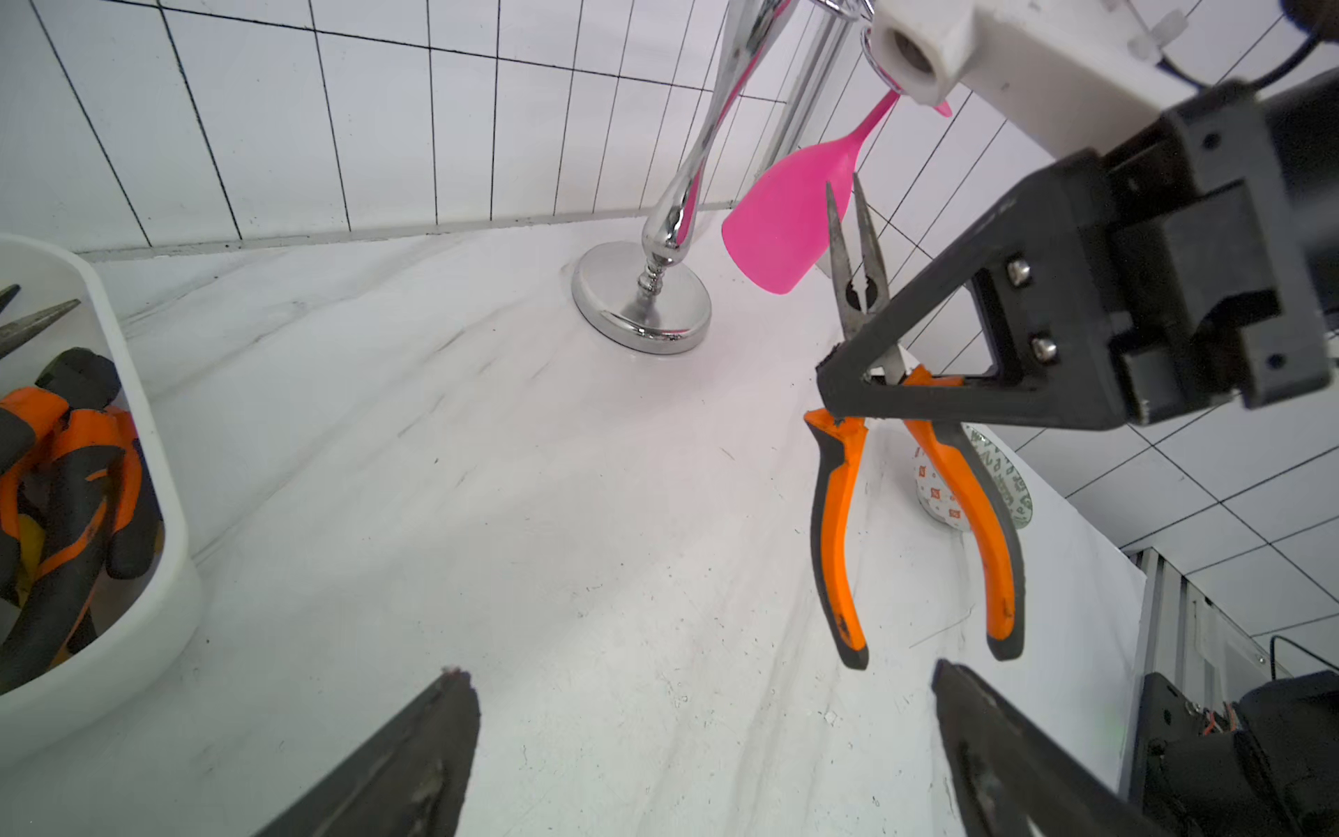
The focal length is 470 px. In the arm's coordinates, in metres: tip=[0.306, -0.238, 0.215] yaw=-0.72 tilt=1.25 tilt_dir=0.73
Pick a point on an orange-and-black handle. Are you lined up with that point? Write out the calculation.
Orange-and-black handle: at (839, 434)
Spot straight below the gripper: (545, 810)
Offset right in the picture: about 0.046 m
Offset up in the picture: about 0.070 m
Picture right, in the arm's axes = (cos(yaw), sin(yaw)) = (cos(-0.72), sin(-0.72)) = (0.752, -0.659)
Picture up, in the arm's axes = (-sin(yaw), cos(yaw)) = (0.659, 0.752)
Move = offset right * picture right + offset up * picture up = 0.046 * (0.752, -0.659) + 0.070 * (0.659, 0.752) = (0.081, 0.022) m
New position = tip + move = (0.306, -0.238) + (0.081, 0.022) = (0.387, -0.216) m
Length of the move = sqrt(0.081^2 + 0.022^2) = 0.084 m
Lined up (within 0.02 m)? 0.084 >= 0.02, so no
